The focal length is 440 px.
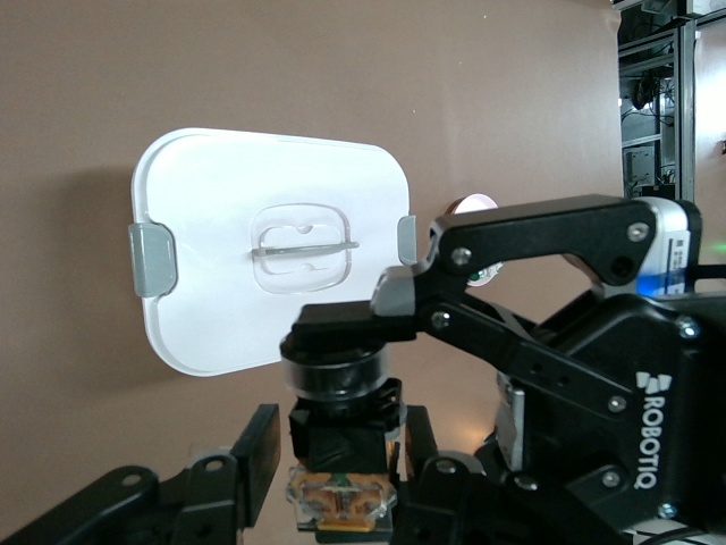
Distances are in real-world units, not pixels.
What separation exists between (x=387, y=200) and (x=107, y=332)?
1.199 feet

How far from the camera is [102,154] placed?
48.9 cm

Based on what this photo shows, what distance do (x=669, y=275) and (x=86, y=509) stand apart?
16.8cm

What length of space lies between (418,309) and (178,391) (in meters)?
0.512

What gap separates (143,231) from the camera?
0.380 m

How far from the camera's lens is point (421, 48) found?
30.49 inches

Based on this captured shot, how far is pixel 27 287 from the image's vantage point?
0.456 metres

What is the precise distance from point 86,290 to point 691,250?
546 mm

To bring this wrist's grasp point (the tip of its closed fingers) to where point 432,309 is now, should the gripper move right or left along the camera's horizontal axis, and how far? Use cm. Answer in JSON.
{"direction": "right", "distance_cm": 3.1}

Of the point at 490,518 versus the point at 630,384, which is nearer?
the point at 490,518

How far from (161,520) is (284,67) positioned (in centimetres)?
62.6

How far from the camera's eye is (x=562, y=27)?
41.49 inches

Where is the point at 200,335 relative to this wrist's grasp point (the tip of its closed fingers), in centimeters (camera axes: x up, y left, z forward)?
(0.7, 14.8, 25.3)

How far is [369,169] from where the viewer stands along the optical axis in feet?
1.739

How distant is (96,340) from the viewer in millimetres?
499

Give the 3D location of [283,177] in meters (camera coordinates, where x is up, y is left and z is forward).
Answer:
(0.104, 0.088, 0.461)

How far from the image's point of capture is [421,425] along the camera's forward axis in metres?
0.143

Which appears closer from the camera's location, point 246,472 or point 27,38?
point 246,472

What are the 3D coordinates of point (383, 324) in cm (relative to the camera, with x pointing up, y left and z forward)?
(-1.5, -0.5, 13.7)

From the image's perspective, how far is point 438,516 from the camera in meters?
0.089

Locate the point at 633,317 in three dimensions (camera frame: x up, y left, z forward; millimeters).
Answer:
(-12, -78, 128)

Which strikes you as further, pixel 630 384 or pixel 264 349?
pixel 264 349

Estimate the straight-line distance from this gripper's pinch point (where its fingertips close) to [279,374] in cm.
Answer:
50.4

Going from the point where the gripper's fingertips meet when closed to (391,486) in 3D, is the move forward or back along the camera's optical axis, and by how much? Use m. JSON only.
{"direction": "back", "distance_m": 0.030}

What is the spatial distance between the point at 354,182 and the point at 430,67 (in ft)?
1.327

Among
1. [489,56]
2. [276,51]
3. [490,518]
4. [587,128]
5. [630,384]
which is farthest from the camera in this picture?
[587,128]

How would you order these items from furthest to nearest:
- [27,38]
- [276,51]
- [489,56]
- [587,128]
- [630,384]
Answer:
[587,128], [489,56], [276,51], [27,38], [630,384]
